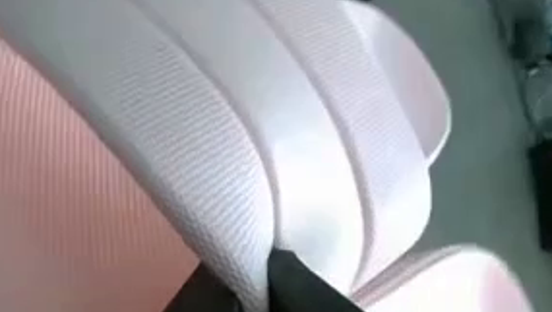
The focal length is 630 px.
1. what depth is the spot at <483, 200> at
Approx. 2.49 m
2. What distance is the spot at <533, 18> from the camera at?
Approx. 3.16 m
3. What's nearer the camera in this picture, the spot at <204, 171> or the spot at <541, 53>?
The spot at <204, 171>
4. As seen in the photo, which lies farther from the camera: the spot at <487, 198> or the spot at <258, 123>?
The spot at <487, 198>
